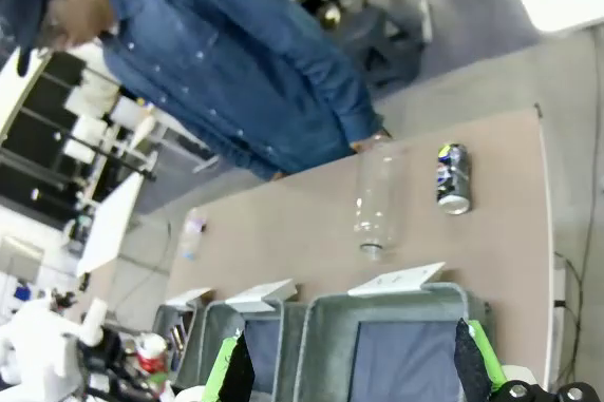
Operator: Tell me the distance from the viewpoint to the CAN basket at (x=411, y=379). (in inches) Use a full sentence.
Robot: The z-distance from the camera to the CAN basket at (x=411, y=379) is 22.5 in.
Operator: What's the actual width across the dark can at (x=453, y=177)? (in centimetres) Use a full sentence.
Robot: The real-world width of the dark can at (x=453, y=177) is close to 5.7 cm.
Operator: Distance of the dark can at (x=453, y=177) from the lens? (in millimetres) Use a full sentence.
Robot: In camera coordinates, the dark can at (x=453, y=177) has a depth of 603 mm.
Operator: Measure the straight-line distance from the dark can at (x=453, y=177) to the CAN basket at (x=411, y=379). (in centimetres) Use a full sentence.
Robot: The vector from the dark can at (x=453, y=177) to the CAN basket at (x=411, y=379) has a length of 33.0 cm.
